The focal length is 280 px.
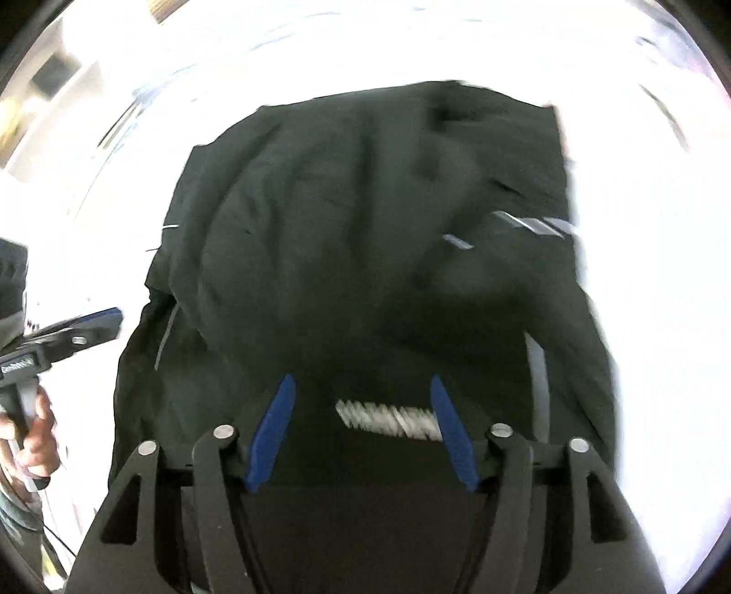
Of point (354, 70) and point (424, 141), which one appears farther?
point (354, 70)

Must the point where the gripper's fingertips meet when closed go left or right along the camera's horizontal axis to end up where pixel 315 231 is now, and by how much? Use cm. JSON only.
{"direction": "left", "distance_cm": 3.2}

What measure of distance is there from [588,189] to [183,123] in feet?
2.569

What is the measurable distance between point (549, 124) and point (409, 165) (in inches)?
7.02

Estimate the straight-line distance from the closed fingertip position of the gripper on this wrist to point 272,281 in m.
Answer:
0.099

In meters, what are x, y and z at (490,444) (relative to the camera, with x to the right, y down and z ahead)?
(0.038, 0.041, 0.070)

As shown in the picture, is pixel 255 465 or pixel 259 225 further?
pixel 259 225

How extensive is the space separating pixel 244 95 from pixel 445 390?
610mm

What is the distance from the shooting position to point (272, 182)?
0.616 ft

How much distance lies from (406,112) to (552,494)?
247mm

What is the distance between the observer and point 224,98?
435 mm

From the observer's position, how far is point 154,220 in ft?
1.218

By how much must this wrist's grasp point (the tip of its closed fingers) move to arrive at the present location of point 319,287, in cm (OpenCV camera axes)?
(-2.9, -4.8, 5.0)

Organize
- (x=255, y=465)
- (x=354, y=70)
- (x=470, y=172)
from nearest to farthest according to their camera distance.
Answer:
(x=255, y=465) → (x=470, y=172) → (x=354, y=70)

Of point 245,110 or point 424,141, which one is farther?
point 245,110

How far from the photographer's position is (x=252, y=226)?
189 millimetres

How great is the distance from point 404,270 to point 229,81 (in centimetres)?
68.4

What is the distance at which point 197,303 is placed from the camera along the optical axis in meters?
0.203

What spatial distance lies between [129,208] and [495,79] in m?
0.720

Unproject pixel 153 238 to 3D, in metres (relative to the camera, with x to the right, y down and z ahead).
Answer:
(-0.341, -0.107, 0.356)

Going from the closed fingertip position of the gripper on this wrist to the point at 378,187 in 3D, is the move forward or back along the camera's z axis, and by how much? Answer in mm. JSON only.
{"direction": "forward", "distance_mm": 49}

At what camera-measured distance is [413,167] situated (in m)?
0.175

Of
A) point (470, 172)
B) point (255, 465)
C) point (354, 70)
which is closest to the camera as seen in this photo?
point (255, 465)

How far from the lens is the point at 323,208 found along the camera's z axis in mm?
178

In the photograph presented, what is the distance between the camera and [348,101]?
198 millimetres

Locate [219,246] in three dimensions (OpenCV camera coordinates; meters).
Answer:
(-0.111, -0.046, 0.195)

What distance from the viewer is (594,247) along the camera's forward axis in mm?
197
